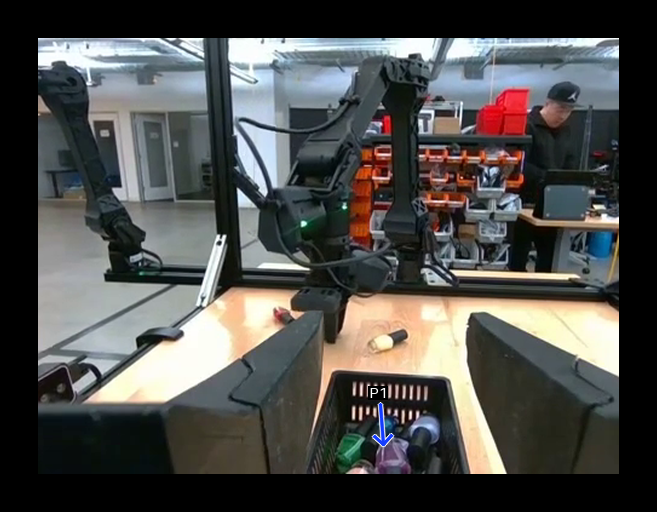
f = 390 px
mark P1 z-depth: 338 millimetres
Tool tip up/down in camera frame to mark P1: Down
